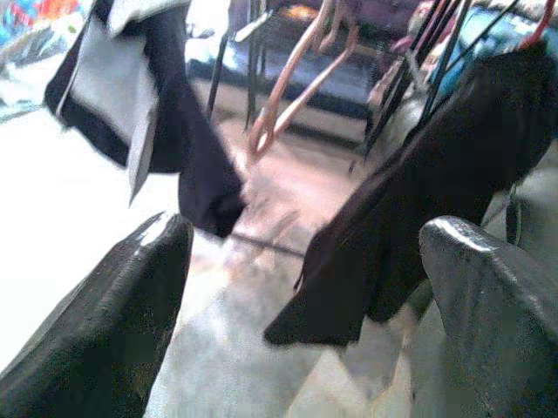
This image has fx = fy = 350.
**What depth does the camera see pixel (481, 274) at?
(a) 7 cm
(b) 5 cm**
a

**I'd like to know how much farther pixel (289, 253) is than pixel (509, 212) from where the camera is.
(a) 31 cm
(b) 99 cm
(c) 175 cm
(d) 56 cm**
d

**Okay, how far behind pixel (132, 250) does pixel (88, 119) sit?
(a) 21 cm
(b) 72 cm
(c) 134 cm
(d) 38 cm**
d

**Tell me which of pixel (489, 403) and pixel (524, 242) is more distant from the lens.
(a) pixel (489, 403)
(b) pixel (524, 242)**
b

